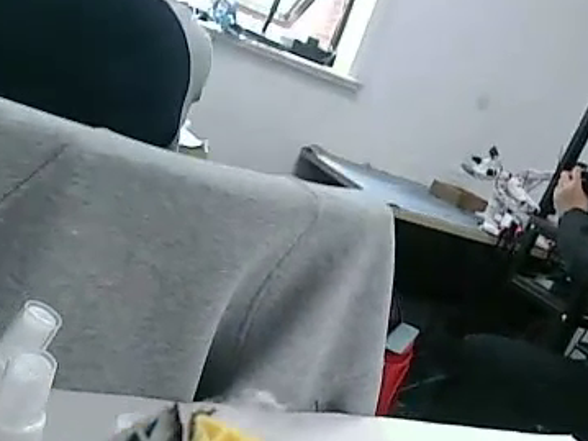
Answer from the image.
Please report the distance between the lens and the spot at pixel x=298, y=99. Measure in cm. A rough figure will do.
About 271 centimetres.

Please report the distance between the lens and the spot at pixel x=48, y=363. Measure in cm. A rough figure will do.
About 28 centimetres.

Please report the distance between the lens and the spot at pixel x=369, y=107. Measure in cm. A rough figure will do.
About 280 centimetres.

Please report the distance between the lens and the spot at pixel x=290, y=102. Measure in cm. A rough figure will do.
About 271 centimetres.

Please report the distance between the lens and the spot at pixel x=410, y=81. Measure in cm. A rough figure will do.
About 281 centimetres.

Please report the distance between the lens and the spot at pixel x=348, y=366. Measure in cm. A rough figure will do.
About 67 centimetres.

